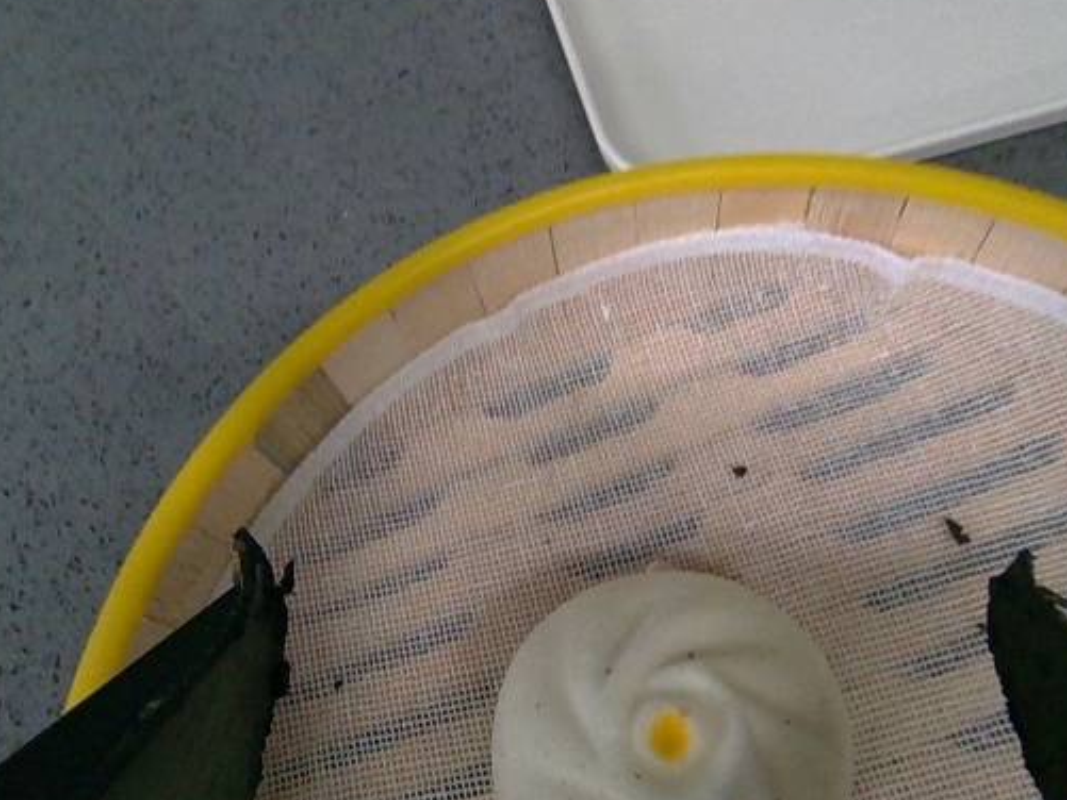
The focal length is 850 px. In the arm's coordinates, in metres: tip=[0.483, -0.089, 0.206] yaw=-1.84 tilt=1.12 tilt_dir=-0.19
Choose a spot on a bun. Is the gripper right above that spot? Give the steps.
Bun: at (674, 758)
Going straight down, the gripper lands at: (649, 658)
Error right in the image: about 0.003 m
Error up in the image: about -0.014 m
Image right, in the arm's axes = (cos(yaw), sin(yaw)) = (cos(-1.84), sin(-1.84)) = (-0.266, -0.964)
Image up, in the arm's axes = (-sin(yaw), cos(yaw)) = (0.964, -0.266)
Move = error right * image right + error up * image up = 0.003 * (-0.266, -0.964) + (-0.014) * (0.964, -0.266) = (-0.014, 0.001) m
Goal = tip + move = (0.483, -0.089) + (-0.014, 0.001) = (0.469, -0.088) m
Length of the move = sqrt((-0.014)^2 + 0.001^2) = 0.014 m
Lined up (within 0.02 m)? 0.014 < 0.02, so yes
